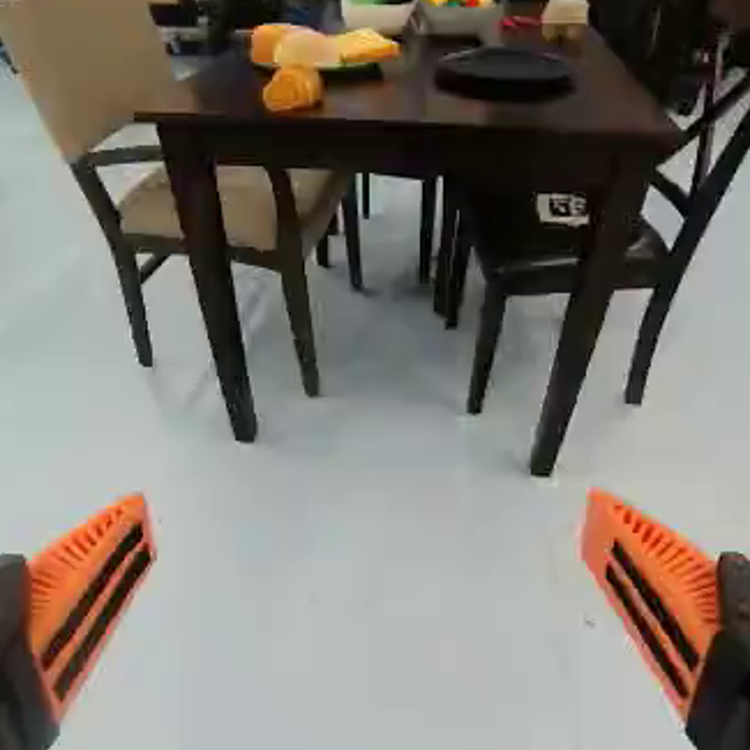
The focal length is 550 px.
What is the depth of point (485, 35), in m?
1.267
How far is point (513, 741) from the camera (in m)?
0.863
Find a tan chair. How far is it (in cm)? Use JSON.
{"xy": [88, 54], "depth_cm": 108.4}
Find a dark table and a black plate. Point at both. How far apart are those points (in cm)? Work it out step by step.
Dark table: at (405, 105), depth ≈ 84.8 cm
Black plate: at (504, 72), depth ≈ 93.7 cm
Gap across the image ≈ 20.4 cm
Depth gap = 93.7 - 84.8 = 8.9 cm
Distance = √(gap across the image² + depth gap²) = √(20.4² + 8.9²) = 22.3 cm
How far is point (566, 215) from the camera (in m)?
1.150
